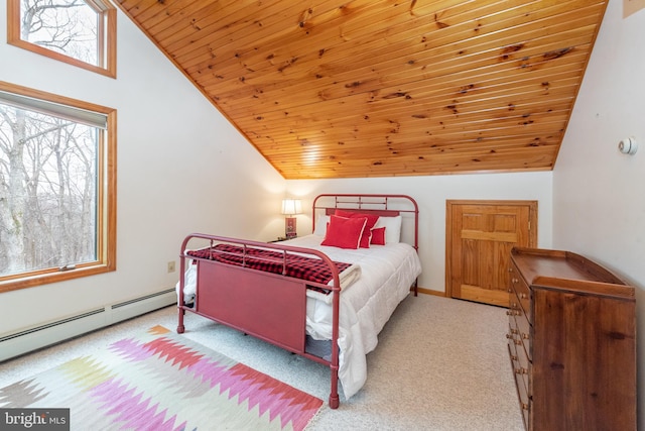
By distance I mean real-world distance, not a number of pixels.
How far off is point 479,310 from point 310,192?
2.68 meters

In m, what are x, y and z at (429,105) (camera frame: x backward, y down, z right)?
(-2.45, -0.97, 0.95)

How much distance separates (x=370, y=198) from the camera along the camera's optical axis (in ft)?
12.4

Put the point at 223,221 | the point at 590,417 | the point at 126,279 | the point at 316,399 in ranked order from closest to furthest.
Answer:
the point at 590,417, the point at 316,399, the point at 126,279, the point at 223,221

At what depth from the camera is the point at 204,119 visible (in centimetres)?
323

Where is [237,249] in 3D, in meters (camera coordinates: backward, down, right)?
(-2.26, 0.28, -0.70)

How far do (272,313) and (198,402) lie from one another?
62 centimetres

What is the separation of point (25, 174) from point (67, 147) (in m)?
0.34

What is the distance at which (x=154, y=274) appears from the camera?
2.81 meters

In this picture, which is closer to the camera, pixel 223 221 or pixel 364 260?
pixel 364 260

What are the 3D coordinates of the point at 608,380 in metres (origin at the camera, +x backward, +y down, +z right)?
(-1.11, 0.66, 1.15)

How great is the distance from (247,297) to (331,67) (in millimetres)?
2001

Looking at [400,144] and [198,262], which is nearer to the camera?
[198,262]

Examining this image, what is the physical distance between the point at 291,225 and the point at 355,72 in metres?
2.46

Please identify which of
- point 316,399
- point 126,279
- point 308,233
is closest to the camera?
point 316,399

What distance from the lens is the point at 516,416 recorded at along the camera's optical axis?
1490 millimetres

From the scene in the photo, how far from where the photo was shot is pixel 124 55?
99.7 inches

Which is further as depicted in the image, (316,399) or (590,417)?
(316,399)

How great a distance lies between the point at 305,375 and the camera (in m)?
1.83

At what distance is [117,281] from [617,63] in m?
3.89

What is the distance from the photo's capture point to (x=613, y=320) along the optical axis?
3.61 ft

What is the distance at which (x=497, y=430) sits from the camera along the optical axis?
4.62 ft

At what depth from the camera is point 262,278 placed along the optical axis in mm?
1870
